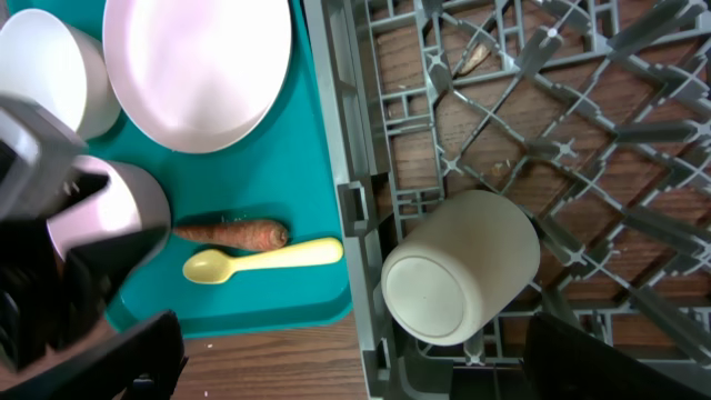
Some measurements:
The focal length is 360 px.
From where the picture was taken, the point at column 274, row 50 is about 291 millimetres away.
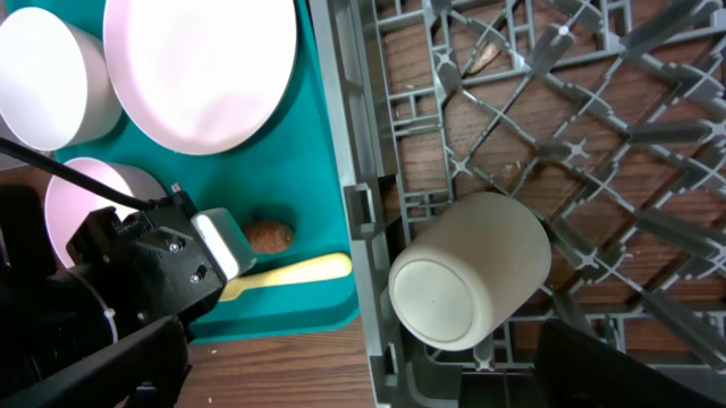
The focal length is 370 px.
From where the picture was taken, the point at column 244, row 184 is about 325 millimetres away.
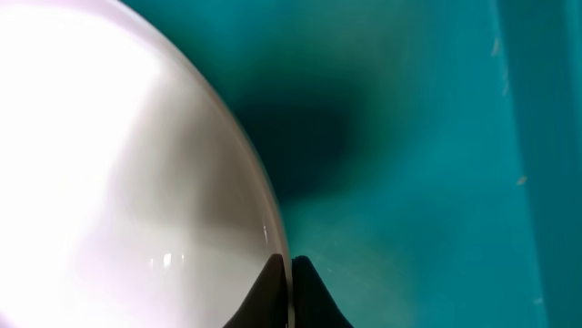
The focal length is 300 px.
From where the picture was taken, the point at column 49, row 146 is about 125 millimetres away.
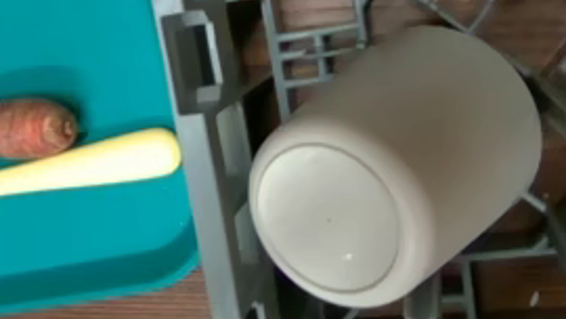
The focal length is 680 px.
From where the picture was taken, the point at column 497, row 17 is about 267 millimetres away.
